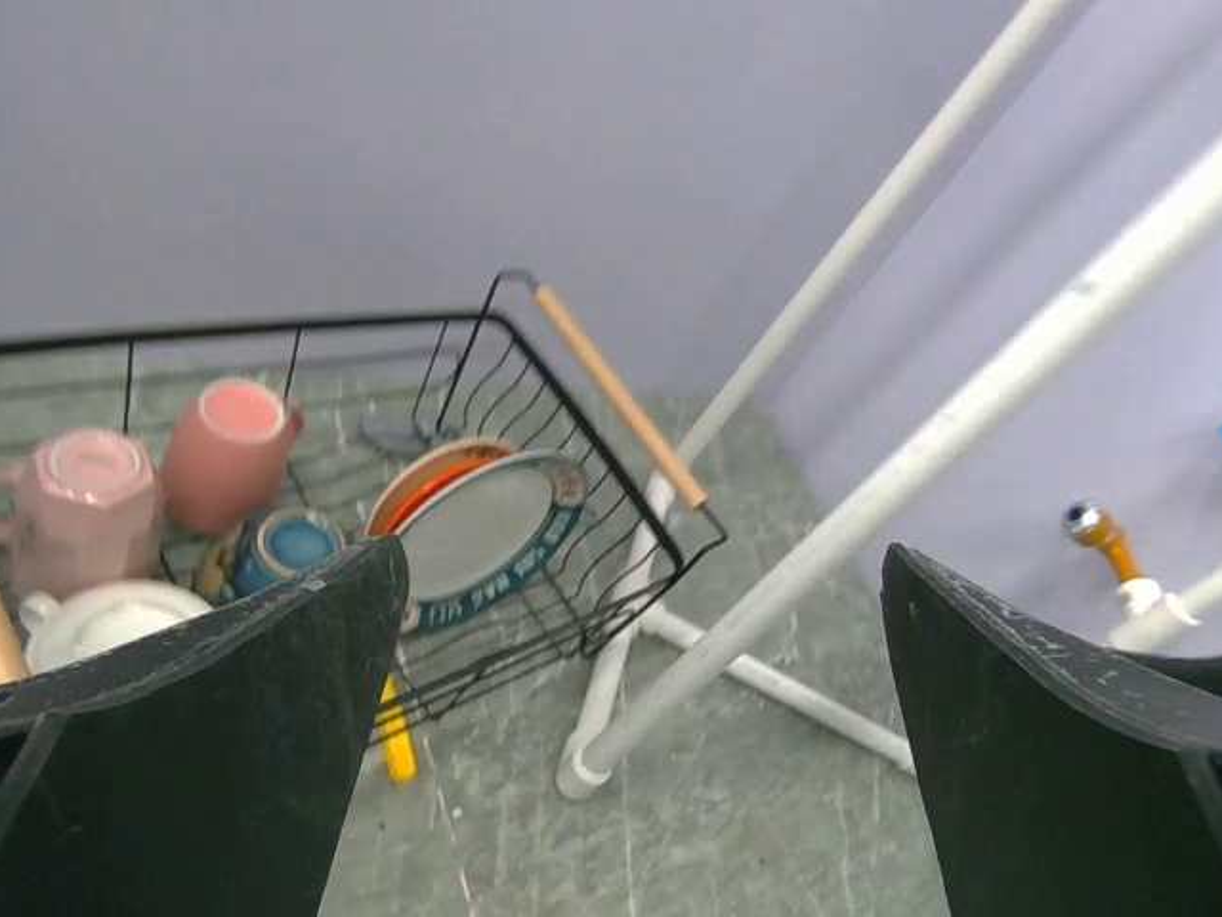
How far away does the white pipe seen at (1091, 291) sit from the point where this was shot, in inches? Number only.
13.3

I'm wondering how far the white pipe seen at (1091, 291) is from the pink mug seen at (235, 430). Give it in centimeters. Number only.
53.5

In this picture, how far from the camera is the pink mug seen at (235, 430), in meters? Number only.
0.572

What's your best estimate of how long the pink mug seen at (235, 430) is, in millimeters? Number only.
120

